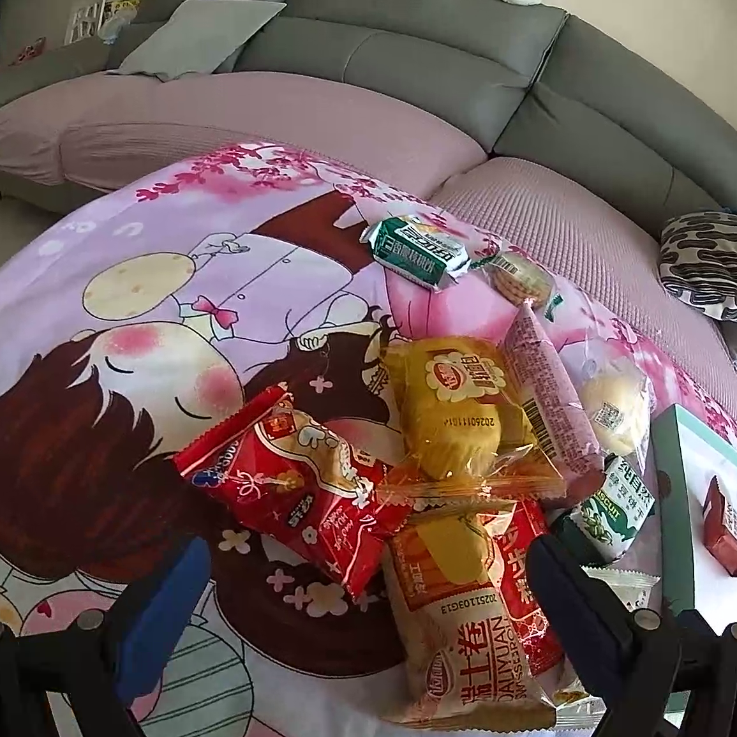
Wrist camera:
The longest side of the red crinkled packet at (287, 476) is approximately 75mm.
The red crinkled packet at (287, 476) and the green snack packet at (415, 249) are 180mm apart.
Measured from the camera, the farther of the red crinkled packet at (287, 476) and the green snack packet at (415, 249) is the green snack packet.
